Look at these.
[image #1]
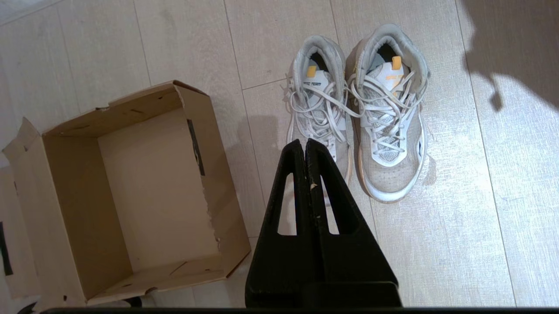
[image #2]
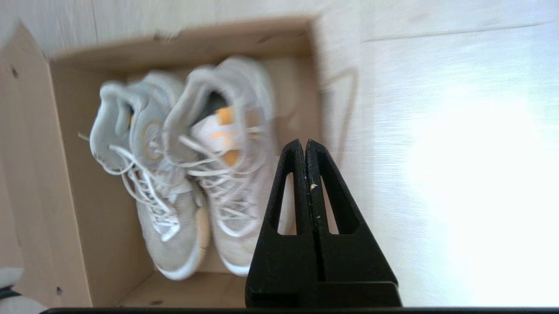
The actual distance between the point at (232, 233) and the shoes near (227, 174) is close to 87mm.
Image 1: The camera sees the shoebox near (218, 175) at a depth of 518mm.
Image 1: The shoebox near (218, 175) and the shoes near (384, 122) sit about 302mm from each other.
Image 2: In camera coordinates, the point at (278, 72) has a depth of 394mm.
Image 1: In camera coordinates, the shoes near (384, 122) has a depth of 448mm.
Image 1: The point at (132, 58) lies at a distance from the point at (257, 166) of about 382mm.
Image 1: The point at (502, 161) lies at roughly 457mm from the camera.
